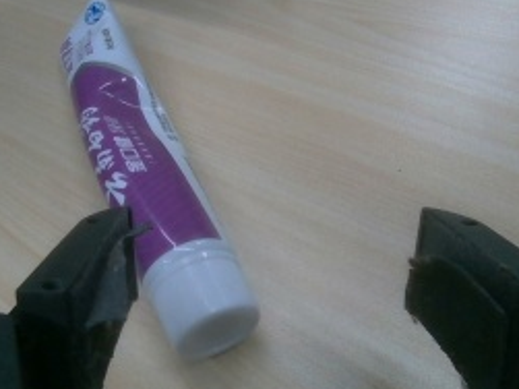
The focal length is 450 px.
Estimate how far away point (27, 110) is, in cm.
22.5
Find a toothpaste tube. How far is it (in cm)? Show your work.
Position in the image: (141, 178)
Opposite edges: (105, 196), (185, 157)
Size in the image = √((185 − 105)² + (196 − 157)²) = 89 px
Actual size ≈ 3.1 cm
Depth = focal length × actual size / size in the image = 450 × 3.1 / 89 = 15.7 cm
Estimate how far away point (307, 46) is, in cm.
22.1
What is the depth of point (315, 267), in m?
0.152
